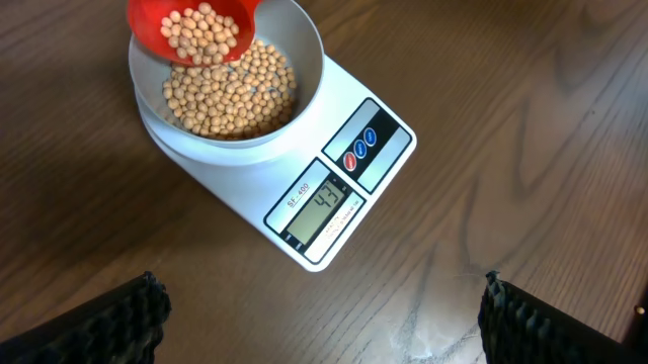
Prompt: How far forward, along the gripper's axis, is the scoop at (193, 25) from the tips of the jaws in m?
Response: 0.150 m

Prompt: Measure the sideways offset of the scoop at (193, 25) from the jaws. I need it in m.
Response: 0.081 m left

Prompt: Which direction and how far sideways to align the fingertips with the bowl at (306, 55) in m?
Response: 0.015 m left

Prompt: From the fingertips, how far forward (along the gripper axis) is the bowl at (306, 55) in m?
Response: 0.186 m

Prompt: image from the wrist: is it up or down to get on the scoop at (193, 25)
Response: up

